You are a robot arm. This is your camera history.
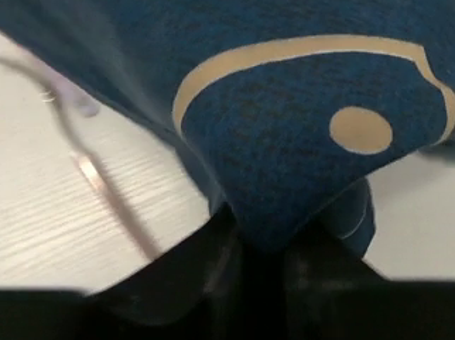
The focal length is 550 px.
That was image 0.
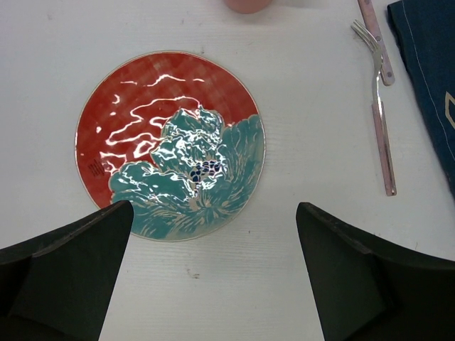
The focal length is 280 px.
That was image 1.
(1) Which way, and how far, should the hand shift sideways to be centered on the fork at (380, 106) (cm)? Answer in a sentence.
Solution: To line the gripper up with the fork at (380, 106), it needs to move 19.6 cm to the right.
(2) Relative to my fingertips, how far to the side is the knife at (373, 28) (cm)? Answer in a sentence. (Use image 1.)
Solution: The sideways correction needed to align the end effector with the knife at (373, 28) is 18.5 cm to the right.
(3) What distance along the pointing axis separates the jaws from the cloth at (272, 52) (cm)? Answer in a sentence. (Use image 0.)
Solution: Along the gripper's pointing direction, the cloth at (272, 52) lies ahead of the fingertips by 1.1 cm.
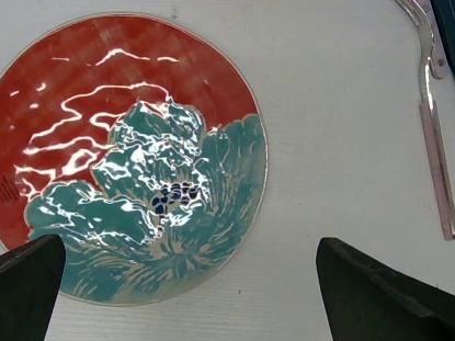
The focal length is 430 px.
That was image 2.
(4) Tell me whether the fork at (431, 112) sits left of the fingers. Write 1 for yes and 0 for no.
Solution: 0
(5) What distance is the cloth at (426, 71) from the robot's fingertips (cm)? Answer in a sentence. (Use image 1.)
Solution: The cloth at (426, 71) lies roughly 34.2 cm from the fingertips.
